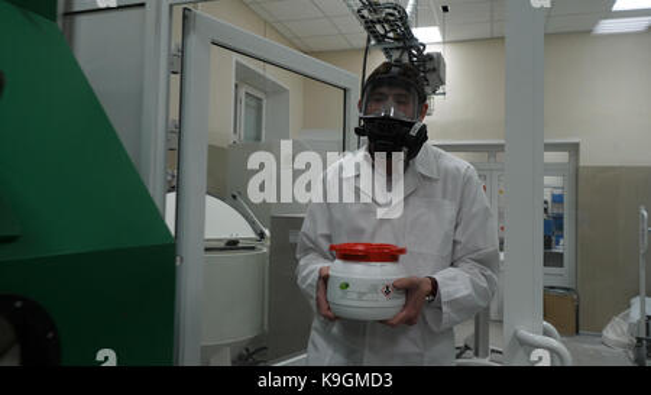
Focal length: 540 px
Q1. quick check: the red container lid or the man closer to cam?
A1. red container lid

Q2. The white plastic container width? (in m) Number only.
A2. 0.20

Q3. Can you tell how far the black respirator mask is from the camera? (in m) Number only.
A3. 1.75

